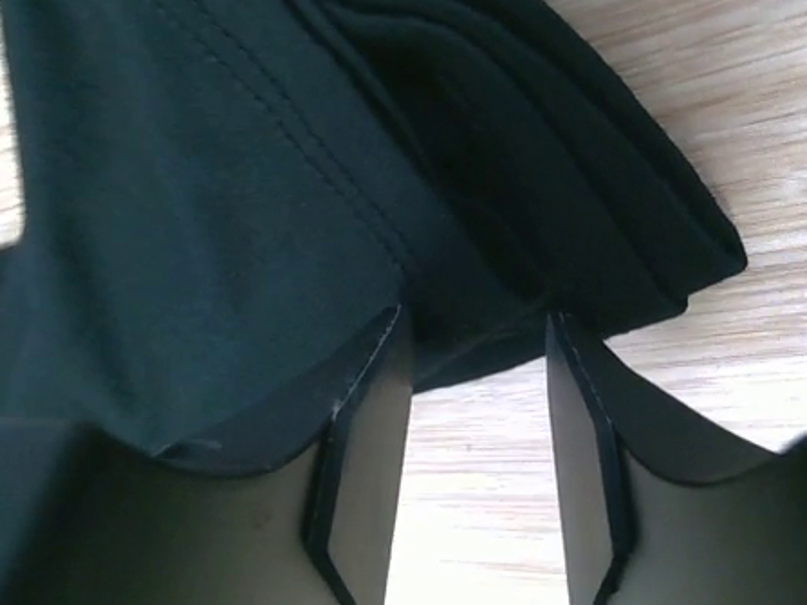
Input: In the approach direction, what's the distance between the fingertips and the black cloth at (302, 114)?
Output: It's 2.7 centimetres.
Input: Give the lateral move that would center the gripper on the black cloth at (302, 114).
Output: I'd say 3.4 centimetres to the left.
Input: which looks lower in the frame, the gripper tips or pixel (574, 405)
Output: In the frame, pixel (574, 405) appears lower than the gripper tips.
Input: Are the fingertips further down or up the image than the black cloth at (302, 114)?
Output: In the image, the fingertips appear further down.
